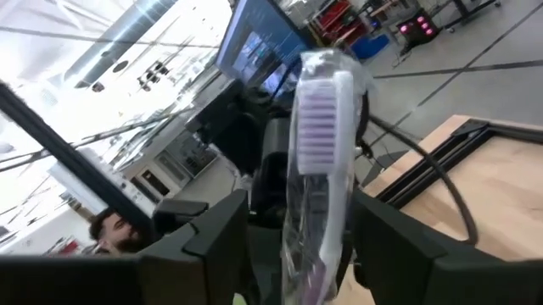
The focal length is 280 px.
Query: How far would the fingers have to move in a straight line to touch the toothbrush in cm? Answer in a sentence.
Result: The gap between the jaw tips and the toothbrush is about 3.8 centimetres.
